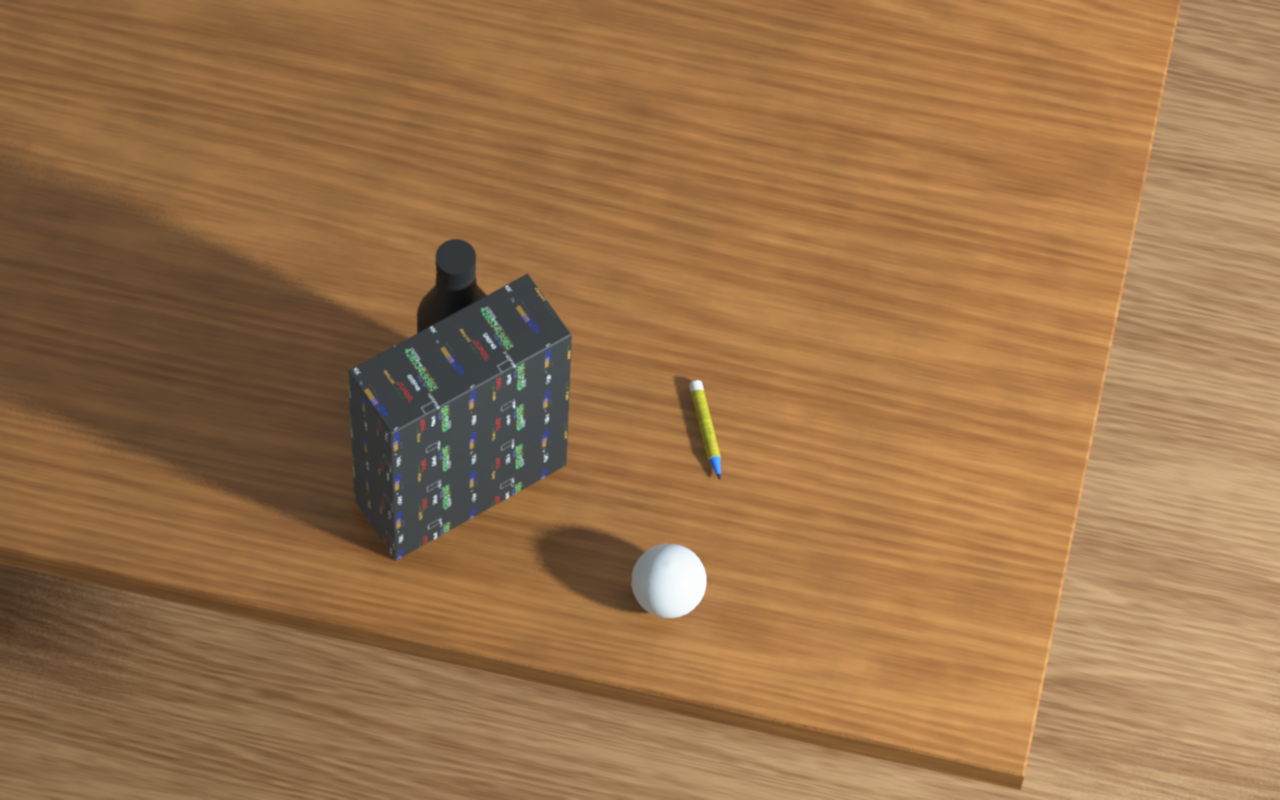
I want to know how far the ball at <668, 580> is from the camera.

3.37 m

Please verify whether the lens is less than 7 m from the box at <460, 416>.

Yep

From the camera, how far is the pen at <705, 425>?

3.48 m

what is distance between point <627, 717> and the pen at <705, 425>

0.66 m

What's the distance to point <117, 244> from the camera position?

3.55 m

Which is the far one, point <627, 717> or point <244, 369>?

Point <627, 717>

At what distance from the camera does point <533, 390> appear?

3.32 m

